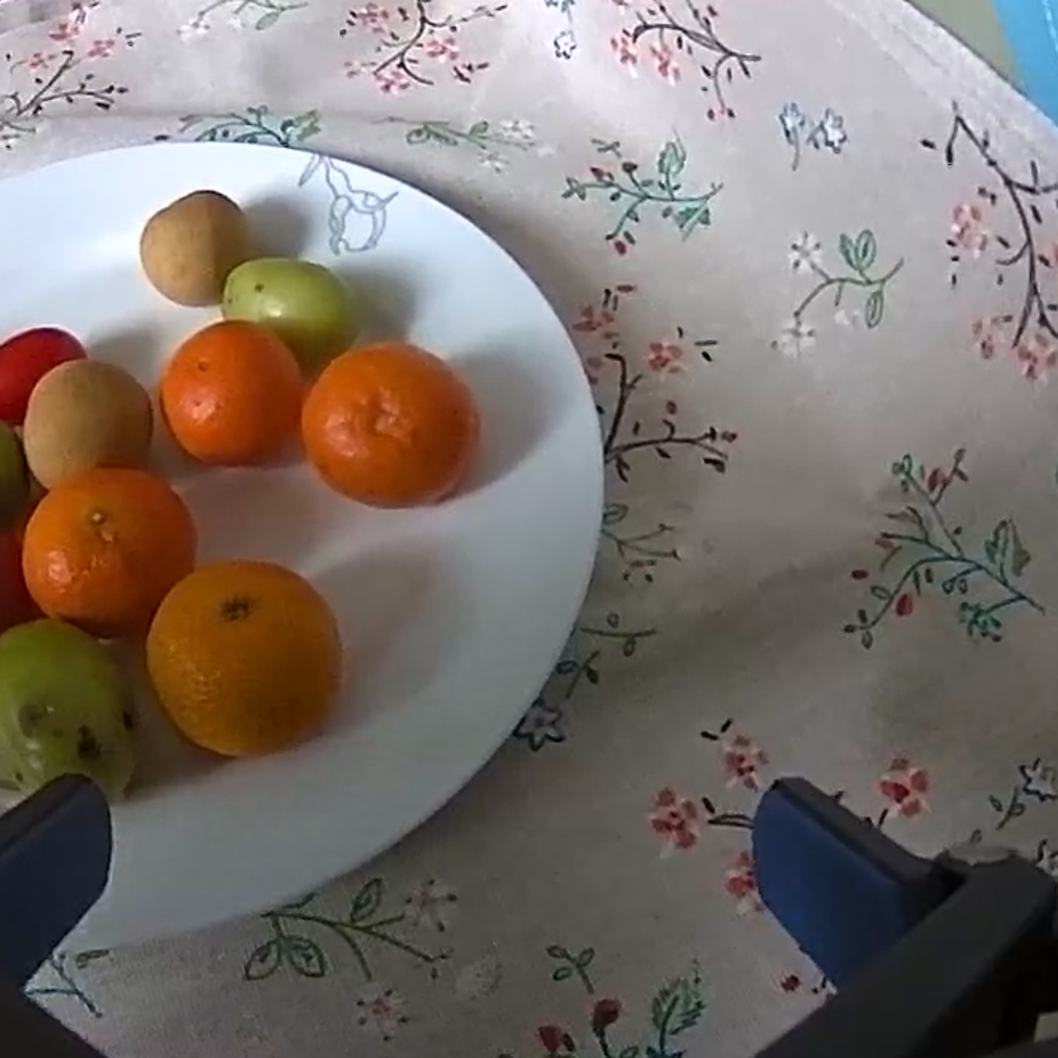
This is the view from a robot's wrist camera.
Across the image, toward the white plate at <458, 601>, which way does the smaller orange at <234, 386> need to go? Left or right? right
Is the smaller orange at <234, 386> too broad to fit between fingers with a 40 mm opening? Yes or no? no
